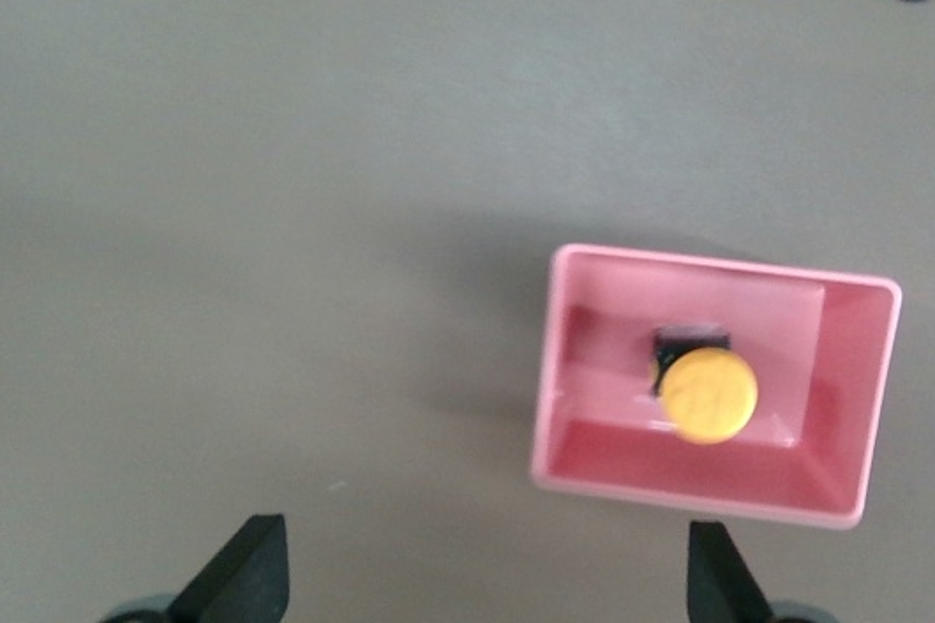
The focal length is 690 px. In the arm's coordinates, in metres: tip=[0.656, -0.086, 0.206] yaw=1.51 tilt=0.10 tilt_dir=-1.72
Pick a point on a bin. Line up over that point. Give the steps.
Bin: pixel (579, 394)
Spot straight below the gripper: (542, 391)
Error right in the picture ≈ 0.014 m
Error up in the picture ≈ -0.019 m
Picture right, in the arm's axes = (cos(yaw), sin(yaw)) = (cos(1.51), sin(1.51)) = (0.061, 0.998)
Picture up, in the arm's axes = (-sin(yaw), cos(yaw)) = (-0.998, 0.061)
Move = error right × picture right + error up × picture up = 0.014 × (0.061, 0.998) + (-0.019) × (-0.998, 0.061) = (0.020, 0.013) m
Target = tip + move = (0.656, -0.086) + (0.020, 0.013) = (0.676, -0.073) m
Distance to move = √(0.020² + 0.013²) = 0.024 m
Lined up already (within 0.02 m)? 0.024 ≥ 0.02, so no
